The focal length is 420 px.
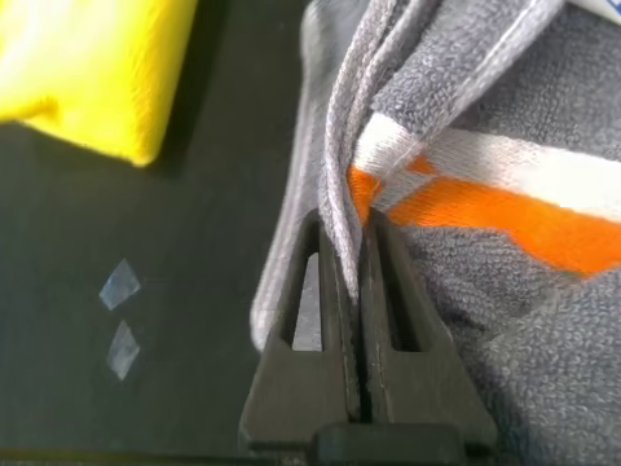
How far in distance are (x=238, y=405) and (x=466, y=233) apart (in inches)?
5.29

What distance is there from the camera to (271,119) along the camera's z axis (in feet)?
0.677

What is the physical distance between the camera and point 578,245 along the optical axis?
0.415 feet

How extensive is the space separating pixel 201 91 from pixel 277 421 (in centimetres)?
19.7

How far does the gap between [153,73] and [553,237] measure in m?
0.188

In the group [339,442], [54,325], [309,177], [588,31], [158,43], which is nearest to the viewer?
[339,442]

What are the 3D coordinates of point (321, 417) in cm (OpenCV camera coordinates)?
(0.2, 3.2, 7.3)

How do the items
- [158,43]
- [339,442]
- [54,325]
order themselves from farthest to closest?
[54,325]
[158,43]
[339,442]

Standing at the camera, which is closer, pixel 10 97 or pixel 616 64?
pixel 616 64

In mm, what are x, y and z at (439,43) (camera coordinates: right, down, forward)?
(35, -51, 114)

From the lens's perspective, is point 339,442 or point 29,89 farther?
point 29,89

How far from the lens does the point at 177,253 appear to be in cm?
22.5

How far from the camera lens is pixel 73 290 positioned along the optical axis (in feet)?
0.842

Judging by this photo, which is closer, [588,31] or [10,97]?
[588,31]

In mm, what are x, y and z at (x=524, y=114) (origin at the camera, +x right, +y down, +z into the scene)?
(70, -39, 138)

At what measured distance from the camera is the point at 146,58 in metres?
0.202

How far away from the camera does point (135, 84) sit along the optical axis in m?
0.202

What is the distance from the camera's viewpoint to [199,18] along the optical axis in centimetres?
23.1

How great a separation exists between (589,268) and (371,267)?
0.074 meters

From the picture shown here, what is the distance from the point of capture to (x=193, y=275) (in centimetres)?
21.9

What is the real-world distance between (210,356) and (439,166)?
0.470 feet

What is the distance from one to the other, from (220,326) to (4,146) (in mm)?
225

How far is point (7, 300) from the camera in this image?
28.4 cm
